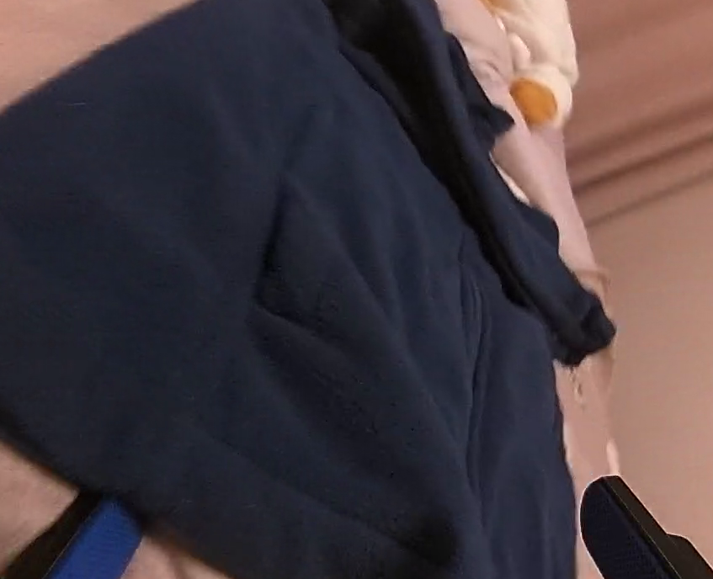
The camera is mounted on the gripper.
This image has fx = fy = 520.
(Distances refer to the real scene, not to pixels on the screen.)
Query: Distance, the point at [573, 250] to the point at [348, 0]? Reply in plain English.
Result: They're about 23.7 inches apart.
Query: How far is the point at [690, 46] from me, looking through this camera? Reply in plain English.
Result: Approximately 47.9 inches.
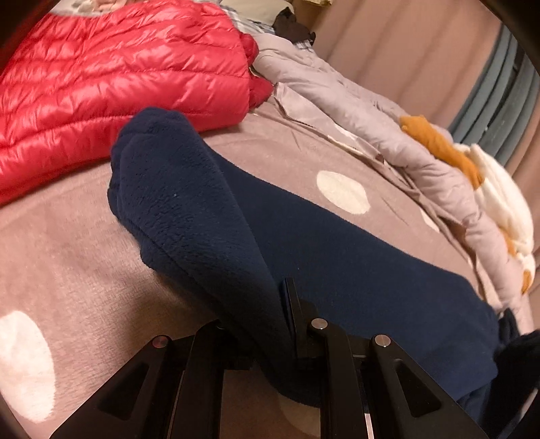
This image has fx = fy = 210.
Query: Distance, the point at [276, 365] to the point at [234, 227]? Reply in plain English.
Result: They're about 2.4 inches apart.
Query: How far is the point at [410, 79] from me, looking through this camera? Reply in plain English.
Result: Approximately 27.7 inches.
